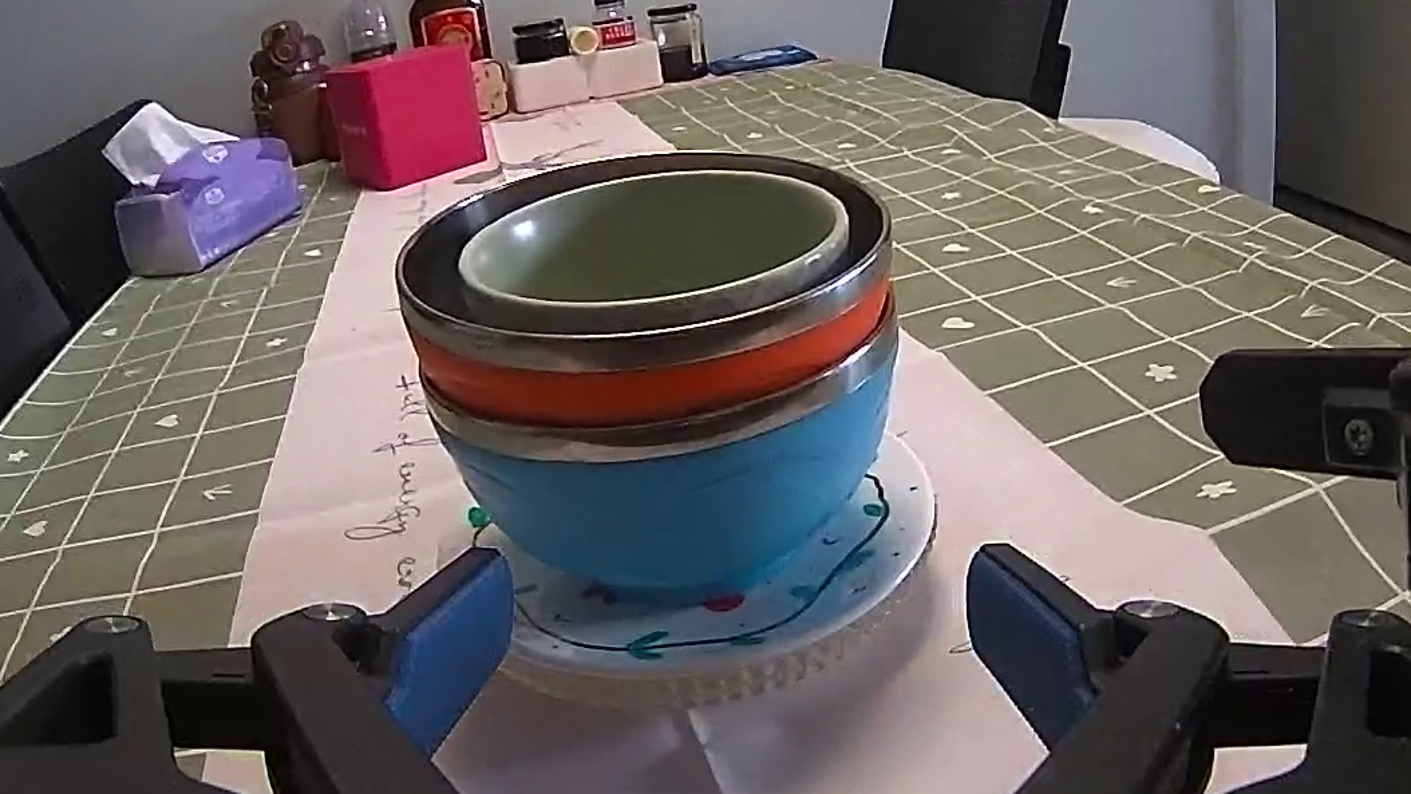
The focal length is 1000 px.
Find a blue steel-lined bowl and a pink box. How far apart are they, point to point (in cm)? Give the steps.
Blue steel-lined bowl: pixel (684, 510), depth ≈ 22.2 cm
Pink box: pixel (402, 111), depth ≈ 88.5 cm
Difference in the image plane ≈ 38.7 cm
Depth difference = 88.5 − 22.2 = 66.3 cm
Straight-line distance = √(difference in the image plane² + depth difference²) = √(38.7² + 66.3²) = 76.8 cm
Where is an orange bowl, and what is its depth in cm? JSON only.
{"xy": [678, 390], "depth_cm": 20.8}
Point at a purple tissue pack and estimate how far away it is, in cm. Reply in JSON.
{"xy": [216, 197], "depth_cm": 74.6}
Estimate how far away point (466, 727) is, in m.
0.251
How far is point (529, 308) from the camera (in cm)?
21.2
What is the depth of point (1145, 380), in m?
0.385
